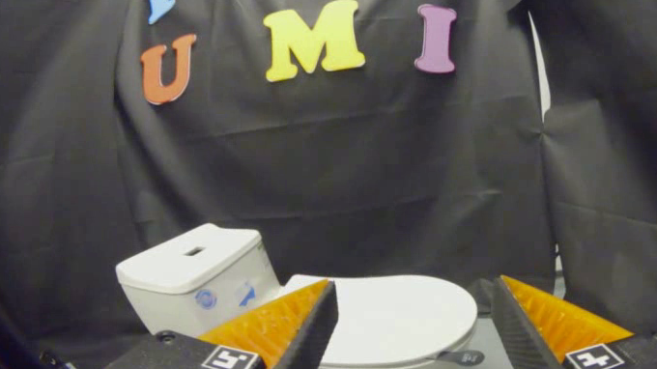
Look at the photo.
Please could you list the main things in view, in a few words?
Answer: Toilet, black cloth, colourful letters, orange gripper fingers, black-and-white markers
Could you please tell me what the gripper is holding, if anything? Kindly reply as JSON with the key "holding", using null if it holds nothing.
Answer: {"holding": null}
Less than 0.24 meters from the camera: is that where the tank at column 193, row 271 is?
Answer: Nope
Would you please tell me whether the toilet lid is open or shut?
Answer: Shut
